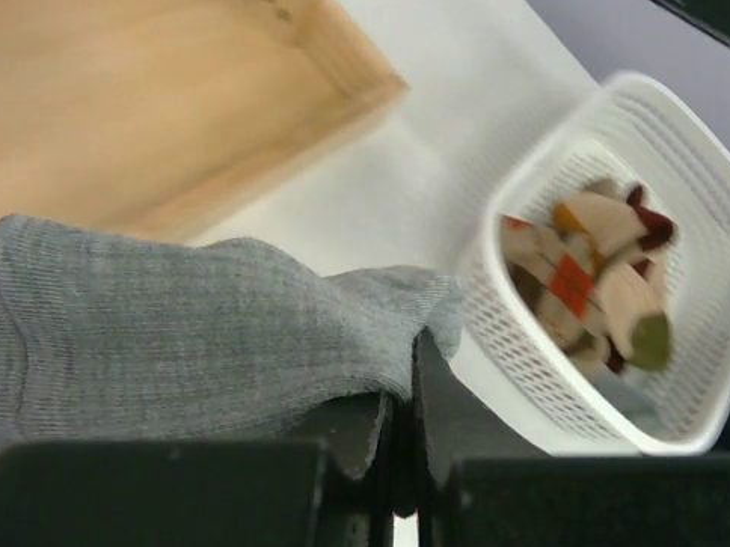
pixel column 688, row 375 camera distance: 47.8 cm
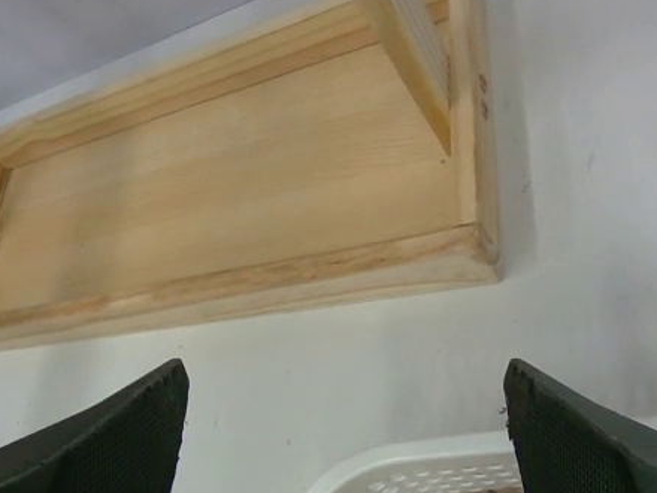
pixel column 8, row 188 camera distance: 68.0 cm
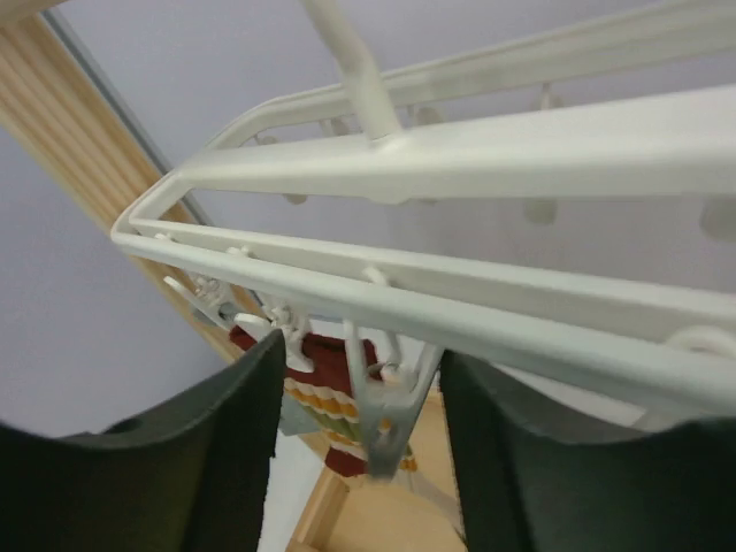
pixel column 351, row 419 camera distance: 23.2 cm
